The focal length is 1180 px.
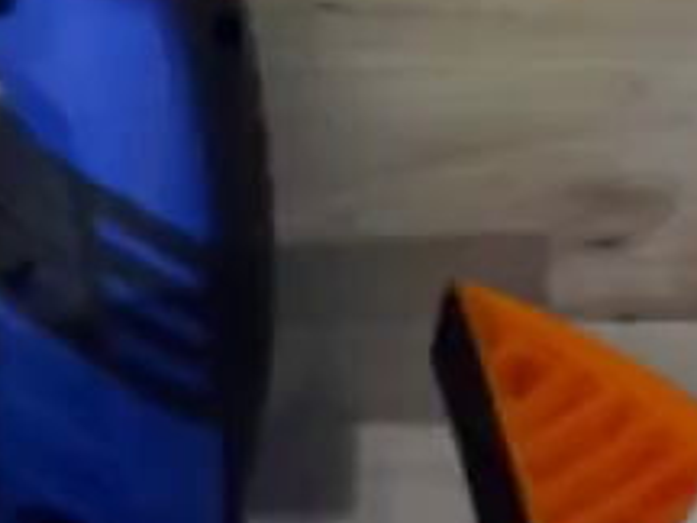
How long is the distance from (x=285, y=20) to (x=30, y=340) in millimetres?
70

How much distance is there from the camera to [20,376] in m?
0.173

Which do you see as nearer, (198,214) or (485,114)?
(198,214)

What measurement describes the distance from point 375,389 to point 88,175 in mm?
80

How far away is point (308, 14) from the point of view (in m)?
0.200

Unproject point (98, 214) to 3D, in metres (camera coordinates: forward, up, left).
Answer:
(0.167, 0.007, 0.036)

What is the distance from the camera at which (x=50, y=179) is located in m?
0.166

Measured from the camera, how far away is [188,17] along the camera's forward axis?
0.537 ft

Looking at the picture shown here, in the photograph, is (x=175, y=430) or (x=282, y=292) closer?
(x=175, y=430)

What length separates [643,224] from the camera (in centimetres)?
22.3

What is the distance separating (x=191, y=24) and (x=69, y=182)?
0.093 ft

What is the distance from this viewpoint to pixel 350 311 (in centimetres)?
21.8

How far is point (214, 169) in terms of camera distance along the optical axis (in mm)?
171

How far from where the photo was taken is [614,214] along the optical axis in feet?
0.725

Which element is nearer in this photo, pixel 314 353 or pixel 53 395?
pixel 53 395

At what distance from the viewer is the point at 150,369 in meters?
0.174

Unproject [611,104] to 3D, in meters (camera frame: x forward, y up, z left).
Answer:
(0.215, 0.027, -0.044)

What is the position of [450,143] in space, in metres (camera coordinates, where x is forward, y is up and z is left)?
(0.212, 0.020, -0.017)

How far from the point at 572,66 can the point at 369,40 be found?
0.115 feet

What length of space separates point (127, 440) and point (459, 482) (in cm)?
8.0
